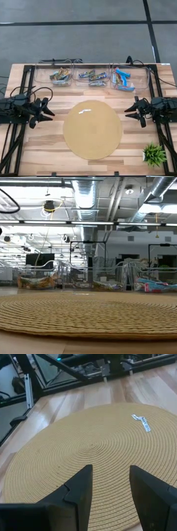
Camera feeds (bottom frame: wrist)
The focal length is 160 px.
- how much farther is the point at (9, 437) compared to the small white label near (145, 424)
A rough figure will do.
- Approximately 15 centimeters.
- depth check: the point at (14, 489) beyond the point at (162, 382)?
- No.
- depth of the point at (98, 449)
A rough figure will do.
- Approximately 32 centimeters.
